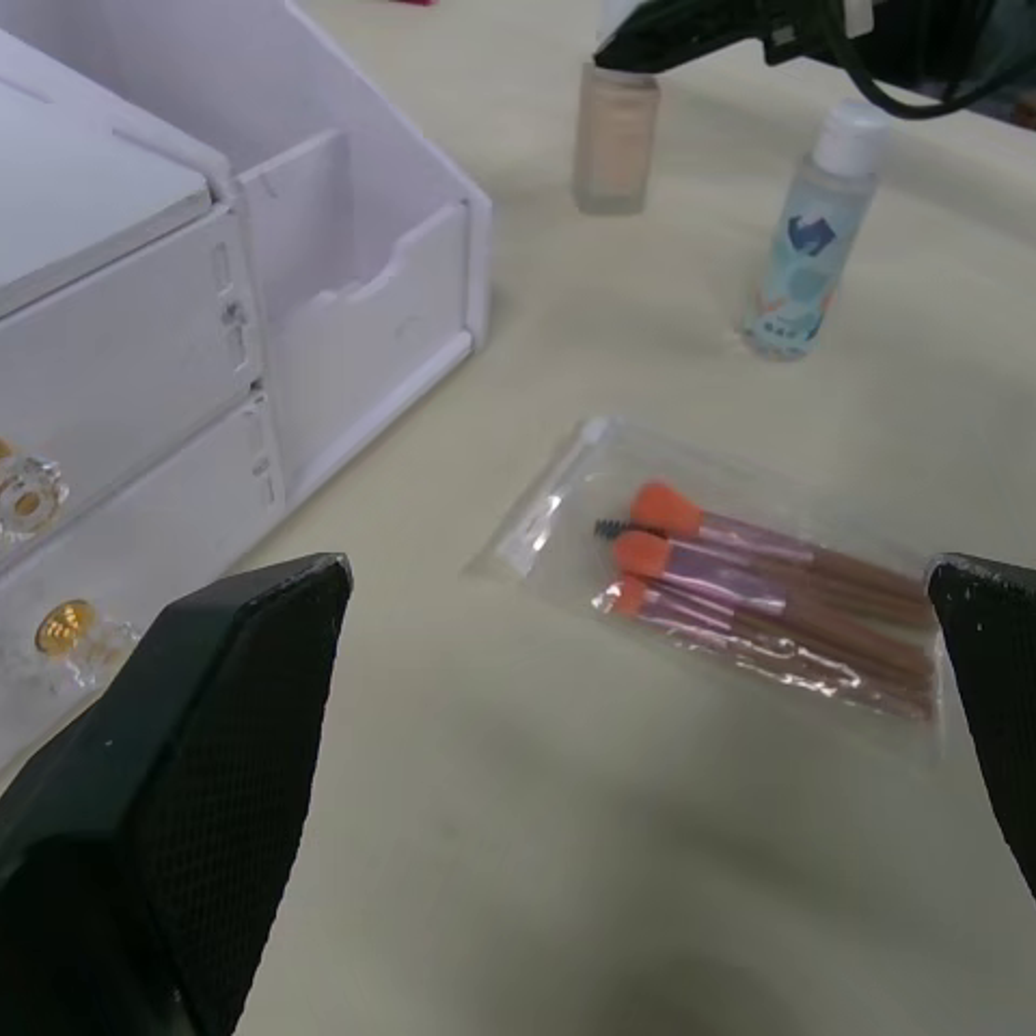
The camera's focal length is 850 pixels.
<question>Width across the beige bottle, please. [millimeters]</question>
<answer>38 millimetres</answer>
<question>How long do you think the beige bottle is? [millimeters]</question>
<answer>70 millimetres</answer>
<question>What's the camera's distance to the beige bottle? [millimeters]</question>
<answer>402 millimetres</answer>
